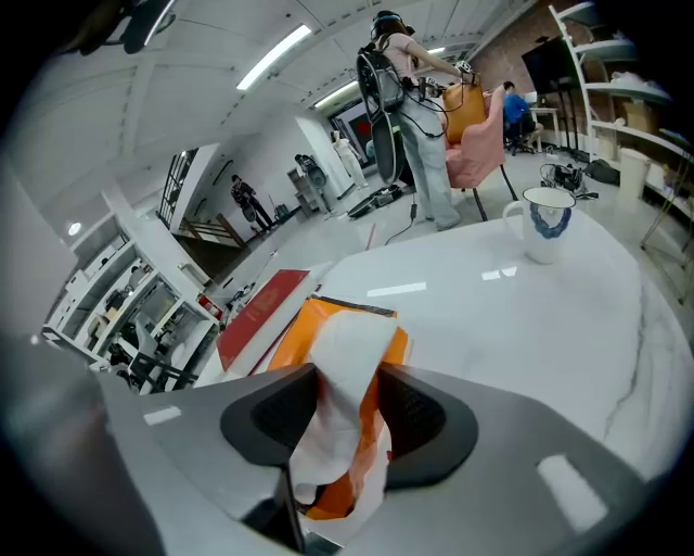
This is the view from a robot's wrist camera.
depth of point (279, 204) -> 4.39 m
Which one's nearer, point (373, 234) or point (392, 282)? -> point (392, 282)
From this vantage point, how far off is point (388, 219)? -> 1.58 m
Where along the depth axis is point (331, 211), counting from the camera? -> 3.25 m
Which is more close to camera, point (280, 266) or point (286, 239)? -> point (280, 266)
